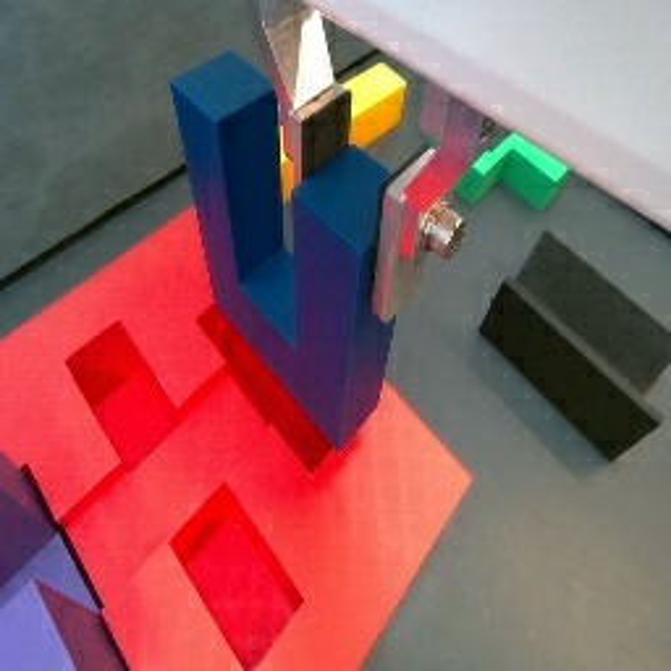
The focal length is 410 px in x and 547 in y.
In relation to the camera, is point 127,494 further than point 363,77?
No

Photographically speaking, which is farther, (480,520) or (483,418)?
(483,418)

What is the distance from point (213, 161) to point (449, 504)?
17.2 centimetres

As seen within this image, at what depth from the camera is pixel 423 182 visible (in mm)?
109

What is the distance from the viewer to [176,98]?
162mm

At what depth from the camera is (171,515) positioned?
0.211 meters

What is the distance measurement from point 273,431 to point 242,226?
0.288 feet

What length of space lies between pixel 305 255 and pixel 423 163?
4.8cm

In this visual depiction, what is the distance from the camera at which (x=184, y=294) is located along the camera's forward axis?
0.854 feet

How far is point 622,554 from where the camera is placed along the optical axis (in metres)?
0.270

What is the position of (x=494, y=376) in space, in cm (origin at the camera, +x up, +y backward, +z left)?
(-2.2, -32.3, -13.1)

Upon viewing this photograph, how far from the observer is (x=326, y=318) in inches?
5.99

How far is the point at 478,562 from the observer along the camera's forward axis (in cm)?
25.9

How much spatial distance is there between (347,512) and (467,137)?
0.155 meters

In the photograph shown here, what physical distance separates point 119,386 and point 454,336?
253 mm

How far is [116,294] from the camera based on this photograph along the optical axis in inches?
10.03

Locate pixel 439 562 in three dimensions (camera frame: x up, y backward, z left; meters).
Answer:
(-0.106, -0.257, -0.070)

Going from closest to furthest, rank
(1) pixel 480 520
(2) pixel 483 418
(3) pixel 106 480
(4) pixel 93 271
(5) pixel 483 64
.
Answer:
(5) pixel 483 64 < (3) pixel 106 480 < (1) pixel 480 520 < (2) pixel 483 418 < (4) pixel 93 271

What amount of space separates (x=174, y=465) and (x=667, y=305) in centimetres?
43.1

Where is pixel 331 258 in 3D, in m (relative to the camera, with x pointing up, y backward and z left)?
(0.019, -0.133, -0.001)

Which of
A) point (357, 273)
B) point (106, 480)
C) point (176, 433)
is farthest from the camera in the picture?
point (176, 433)

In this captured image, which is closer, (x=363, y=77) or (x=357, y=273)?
(x=357, y=273)

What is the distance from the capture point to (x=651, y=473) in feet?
0.979
